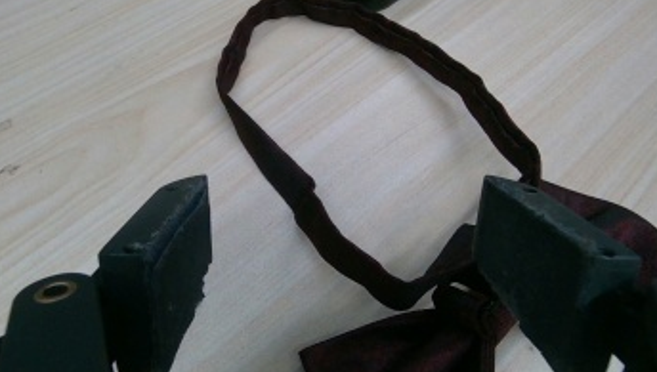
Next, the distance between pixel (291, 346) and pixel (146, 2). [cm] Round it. Roughly 20 cm in a straight line.
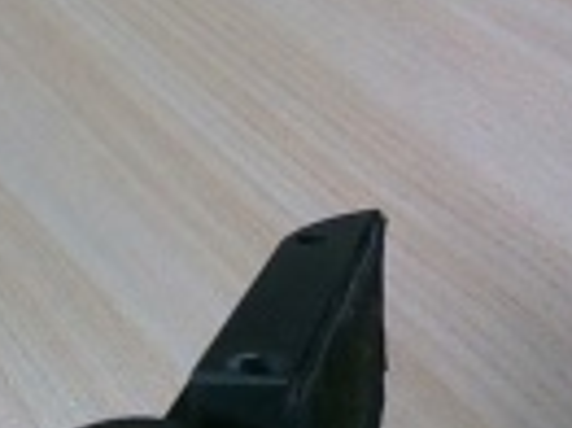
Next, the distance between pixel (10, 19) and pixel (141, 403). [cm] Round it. Roughly 10 cm in a straight line.
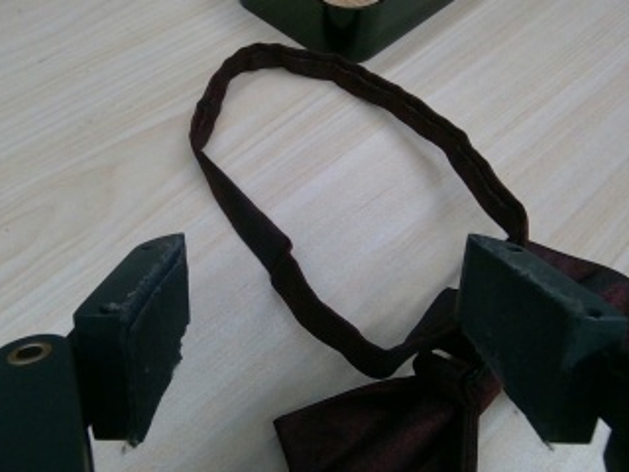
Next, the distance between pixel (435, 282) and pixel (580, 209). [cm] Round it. Roughly 7 cm in a straight line.
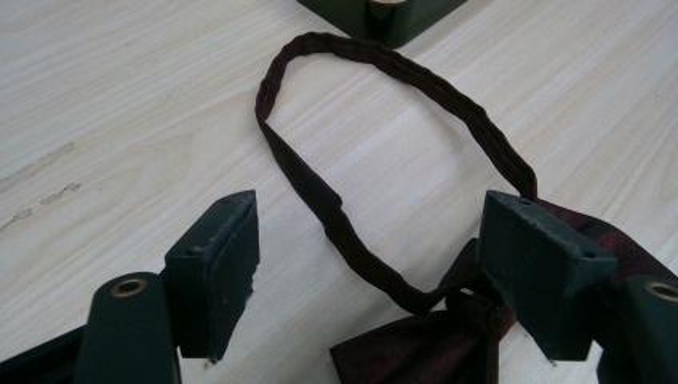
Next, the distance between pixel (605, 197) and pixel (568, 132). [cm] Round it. Roughly 4 cm in a straight line.
